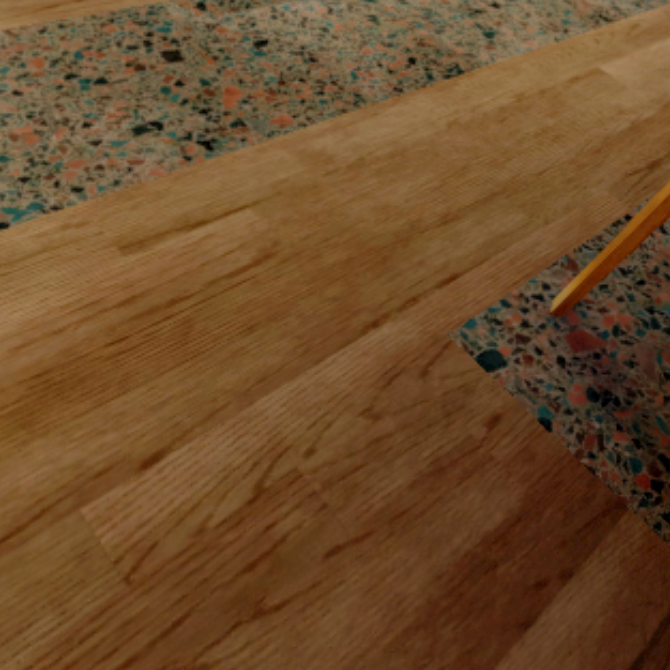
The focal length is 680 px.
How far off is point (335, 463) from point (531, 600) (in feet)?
0.88

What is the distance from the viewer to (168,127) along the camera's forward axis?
1.21 m

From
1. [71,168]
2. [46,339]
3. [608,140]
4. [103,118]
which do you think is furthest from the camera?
[608,140]

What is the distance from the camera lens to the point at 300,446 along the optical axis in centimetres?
87

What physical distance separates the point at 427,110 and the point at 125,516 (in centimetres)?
92

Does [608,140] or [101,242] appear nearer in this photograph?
[101,242]

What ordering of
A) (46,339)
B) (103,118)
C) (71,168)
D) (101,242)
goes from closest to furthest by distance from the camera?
(46,339) → (101,242) → (71,168) → (103,118)

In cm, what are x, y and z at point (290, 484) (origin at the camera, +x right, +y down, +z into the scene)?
(-4, 16, 84)

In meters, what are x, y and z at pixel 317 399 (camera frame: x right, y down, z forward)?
(-0.01, 0.08, 0.91)

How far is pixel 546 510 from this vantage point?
84 cm

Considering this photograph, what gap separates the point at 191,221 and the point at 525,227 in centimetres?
55

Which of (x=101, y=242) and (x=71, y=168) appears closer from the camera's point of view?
(x=101, y=242)

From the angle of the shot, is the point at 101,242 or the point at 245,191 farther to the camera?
the point at 245,191

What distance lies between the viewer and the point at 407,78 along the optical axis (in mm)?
1400

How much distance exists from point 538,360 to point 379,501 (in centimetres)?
32

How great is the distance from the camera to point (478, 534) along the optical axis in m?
0.82

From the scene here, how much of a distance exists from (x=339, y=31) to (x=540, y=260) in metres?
0.76

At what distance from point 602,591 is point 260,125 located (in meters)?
0.92

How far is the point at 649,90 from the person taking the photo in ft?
4.93

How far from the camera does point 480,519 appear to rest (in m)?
0.83

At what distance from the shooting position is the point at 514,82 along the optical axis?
145 centimetres

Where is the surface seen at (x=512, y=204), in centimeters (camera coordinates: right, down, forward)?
(32, -24, 118)

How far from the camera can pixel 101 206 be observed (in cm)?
108
